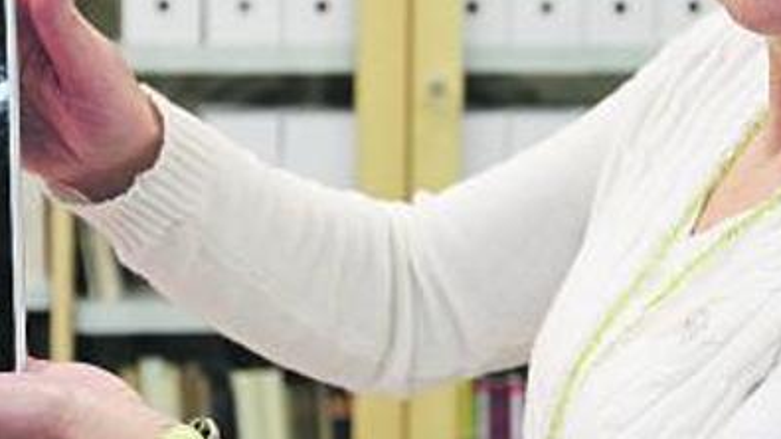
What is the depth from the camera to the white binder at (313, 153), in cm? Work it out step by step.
Opposite edges: (335, 110), (335, 187)
Physical size across the view ≈ 11.3 cm
Apparent size = 187 − 110 = 77 px
Focal length ≈ 1860 px
Depth = focal length × physical size / apparent size = 1860 × 11.3 / 77 = 273.0 cm
